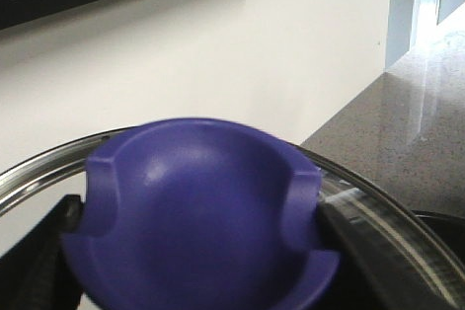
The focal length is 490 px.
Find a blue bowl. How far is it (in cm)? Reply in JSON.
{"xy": [194, 245], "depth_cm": 10.9}
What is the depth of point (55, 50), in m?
0.36
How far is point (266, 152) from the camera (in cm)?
12.2
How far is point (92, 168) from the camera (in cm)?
11.4
